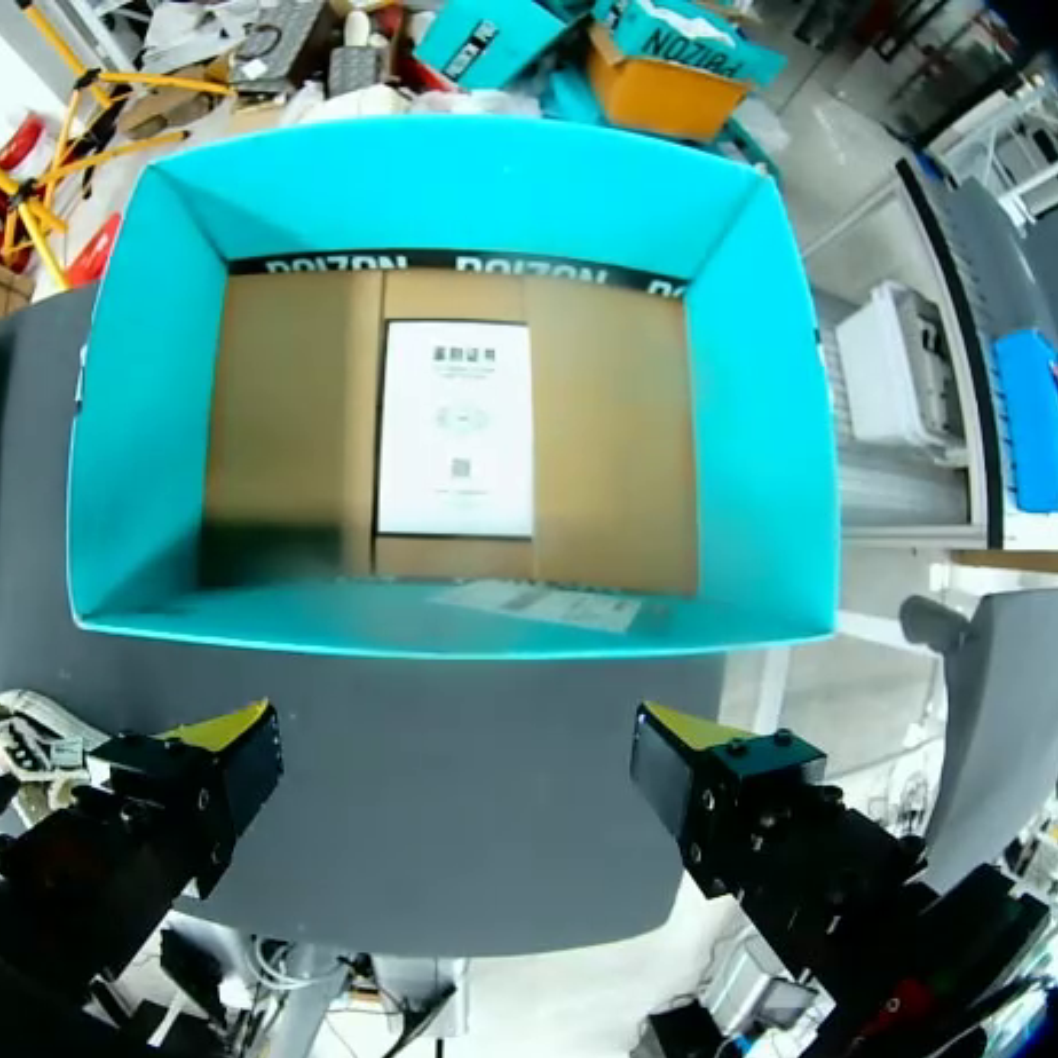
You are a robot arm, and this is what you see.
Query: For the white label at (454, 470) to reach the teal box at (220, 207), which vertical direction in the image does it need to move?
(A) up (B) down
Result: A
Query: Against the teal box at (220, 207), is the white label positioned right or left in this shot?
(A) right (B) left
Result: A
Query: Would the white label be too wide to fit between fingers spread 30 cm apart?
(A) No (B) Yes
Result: A
